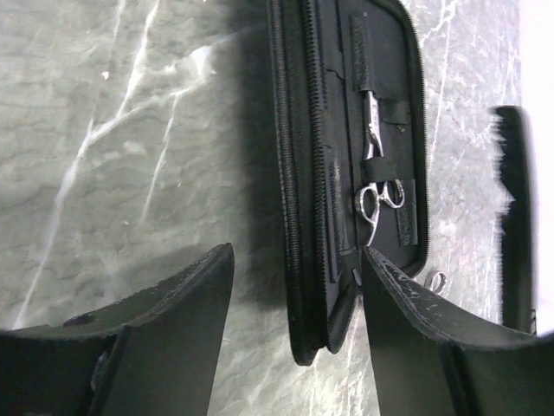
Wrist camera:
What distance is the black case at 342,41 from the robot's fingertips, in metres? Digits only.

0.171

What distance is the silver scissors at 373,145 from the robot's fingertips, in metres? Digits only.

0.145

